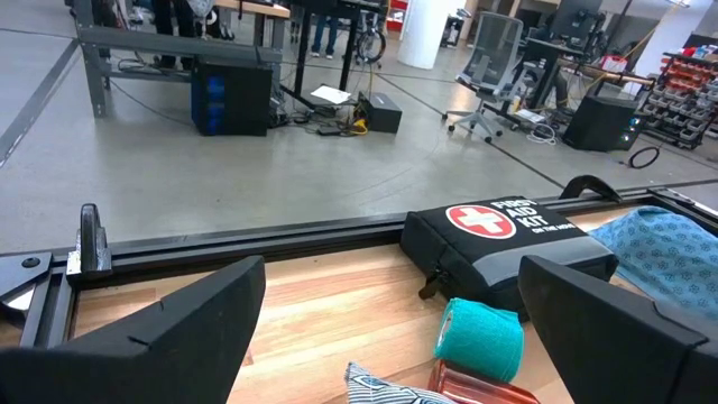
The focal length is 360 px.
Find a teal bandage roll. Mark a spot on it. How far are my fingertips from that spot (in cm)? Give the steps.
Where the fingertips would meet: pixel (395, 268), depth ≈ 11.0 cm
Teal bandage roll: pixel (479, 342), depth ≈ 24.9 cm
Ahead = object depth − fingertip depth = 24.9 − 11.0 = 13.9 cm
Right of the fingertips ≈ 7.1 cm
Down from the fingertips ≈ 7.6 cm
Straight-line distance = √(ahead² + right² + down²) = √(13.9² + 7.1² + 7.6²) = 17.4 cm
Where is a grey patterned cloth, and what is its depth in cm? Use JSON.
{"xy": [357, 377], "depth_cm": 19.5}
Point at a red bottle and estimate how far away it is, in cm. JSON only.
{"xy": [467, 387], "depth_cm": 23.3}
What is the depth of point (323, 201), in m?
2.106
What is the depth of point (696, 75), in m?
4.709
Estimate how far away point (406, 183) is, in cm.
252.1
